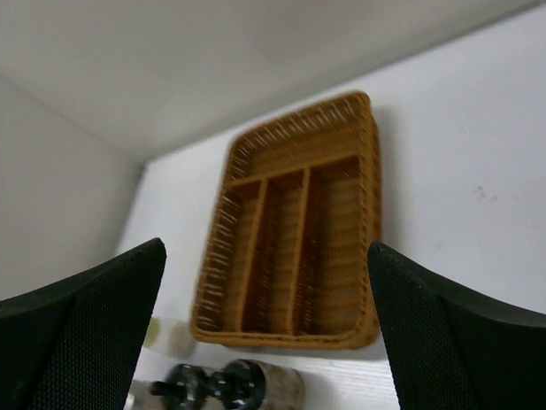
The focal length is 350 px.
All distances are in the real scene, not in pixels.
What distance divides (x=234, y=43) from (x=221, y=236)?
0.365 m

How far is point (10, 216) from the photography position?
75.5cm

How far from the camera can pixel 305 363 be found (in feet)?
1.523

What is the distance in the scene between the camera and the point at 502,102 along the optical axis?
0.470 metres

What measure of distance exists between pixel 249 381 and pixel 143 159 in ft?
2.678

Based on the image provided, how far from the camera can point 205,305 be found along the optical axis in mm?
556

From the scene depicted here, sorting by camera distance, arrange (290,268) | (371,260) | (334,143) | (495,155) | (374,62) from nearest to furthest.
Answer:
(371,260) < (495,155) < (290,268) < (334,143) < (374,62)

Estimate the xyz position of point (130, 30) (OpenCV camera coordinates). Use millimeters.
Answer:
(-269, -330, 652)

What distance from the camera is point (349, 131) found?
1.955 feet

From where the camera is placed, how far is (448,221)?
0.439m

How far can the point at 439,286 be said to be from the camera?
0.092m

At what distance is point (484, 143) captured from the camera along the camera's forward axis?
0.458m

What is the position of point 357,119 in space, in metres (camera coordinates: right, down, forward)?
(0.144, -0.146, 0.586)

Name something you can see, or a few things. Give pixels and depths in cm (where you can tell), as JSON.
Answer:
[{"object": "basket", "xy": [293, 250]}, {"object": "black-capped bottles", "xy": [212, 387], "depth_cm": 37.7}]

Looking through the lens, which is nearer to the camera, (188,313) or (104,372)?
(104,372)

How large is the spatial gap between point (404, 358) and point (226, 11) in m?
0.637

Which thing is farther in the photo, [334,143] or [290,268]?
[334,143]

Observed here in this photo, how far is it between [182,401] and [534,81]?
60.9 cm
